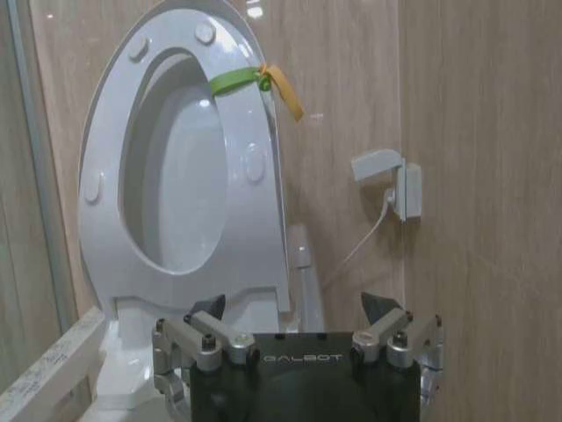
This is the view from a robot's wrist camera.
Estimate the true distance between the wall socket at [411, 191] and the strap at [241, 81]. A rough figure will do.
~44 centimeters.
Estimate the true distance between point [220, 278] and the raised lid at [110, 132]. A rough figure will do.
~28 centimeters.
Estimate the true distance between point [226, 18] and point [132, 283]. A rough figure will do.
~40 centimeters.
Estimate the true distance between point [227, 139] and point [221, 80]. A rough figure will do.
~8 centimeters.
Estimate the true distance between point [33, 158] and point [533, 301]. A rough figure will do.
~121 centimeters.
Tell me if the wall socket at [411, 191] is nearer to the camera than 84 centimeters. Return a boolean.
True
